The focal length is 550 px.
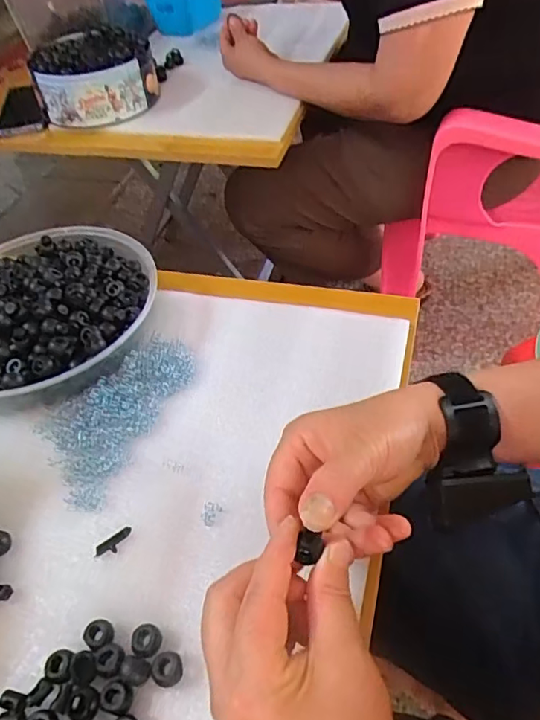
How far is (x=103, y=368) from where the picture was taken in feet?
1.54

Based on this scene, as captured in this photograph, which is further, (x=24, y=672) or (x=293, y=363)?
(x=293, y=363)

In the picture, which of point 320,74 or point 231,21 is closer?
point 320,74

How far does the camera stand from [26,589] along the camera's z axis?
0.36 metres

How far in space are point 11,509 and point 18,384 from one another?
3.67 inches

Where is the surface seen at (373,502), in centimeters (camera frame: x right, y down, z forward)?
(6.8, 9.3, 36.0)

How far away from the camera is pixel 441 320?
1133 millimetres

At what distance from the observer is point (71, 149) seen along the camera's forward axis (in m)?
0.82

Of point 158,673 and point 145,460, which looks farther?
point 145,460

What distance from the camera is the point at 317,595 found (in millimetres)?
273

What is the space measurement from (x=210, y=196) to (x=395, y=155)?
827 mm

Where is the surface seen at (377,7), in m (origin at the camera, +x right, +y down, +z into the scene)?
(0.184, -0.603, 0.940)

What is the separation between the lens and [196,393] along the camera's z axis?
18.00 inches

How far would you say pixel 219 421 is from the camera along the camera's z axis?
43.8 centimetres

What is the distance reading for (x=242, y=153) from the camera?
2.443 ft

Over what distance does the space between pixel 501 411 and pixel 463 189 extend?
1.764 feet

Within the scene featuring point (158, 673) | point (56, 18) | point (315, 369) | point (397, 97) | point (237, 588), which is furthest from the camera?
point (56, 18)

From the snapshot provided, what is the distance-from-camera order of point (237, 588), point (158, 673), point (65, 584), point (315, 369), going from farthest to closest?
point (315, 369), point (65, 584), point (158, 673), point (237, 588)

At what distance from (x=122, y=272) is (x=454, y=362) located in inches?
29.58

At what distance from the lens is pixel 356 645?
0.26 metres

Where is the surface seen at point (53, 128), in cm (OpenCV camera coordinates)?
(-31.6, -33.8, 80.4)

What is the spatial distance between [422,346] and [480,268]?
0.877 feet

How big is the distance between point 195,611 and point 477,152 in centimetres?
66.5
